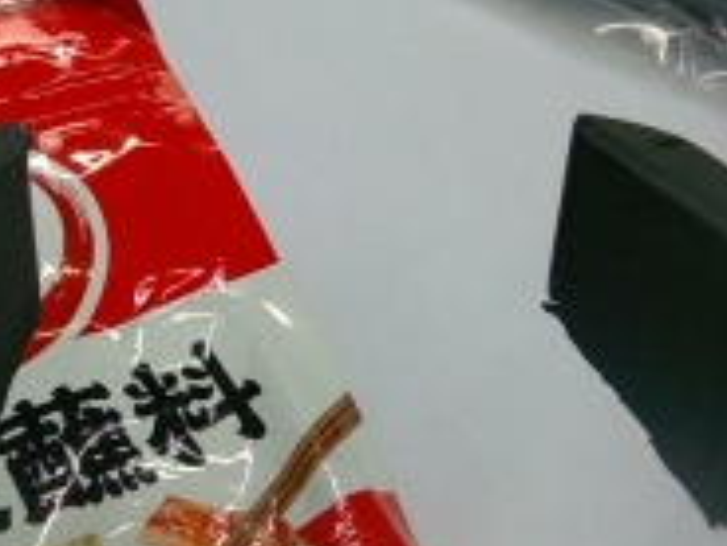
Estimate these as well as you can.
[request] Check whether the distance from the camera to the point at column 310, row 512 exceeds 10 in. Answer in JSON.
[reply] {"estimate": false}
[request] Between the point at column 701, row 294 and the point at column 393, row 57, what's closest to the camera? Answer in JSON.
[reply] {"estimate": "point at column 701, row 294"}
[request] Give me the depth of the point at column 37, row 460. Report lengths in inches. Answer in JSON.
[reply] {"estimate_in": 6.2}
[request] Figure out whether the point at column 160, row 330 or the point at column 393, row 124 is nearer the camera. Answer in JSON.
[reply] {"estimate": "point at column 160, row 330"}
[request] Estimate the distance from the camera to the point at column 594, row 488. Report lengths in inches. Answer in JSON.
[reply] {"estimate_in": 7.9}
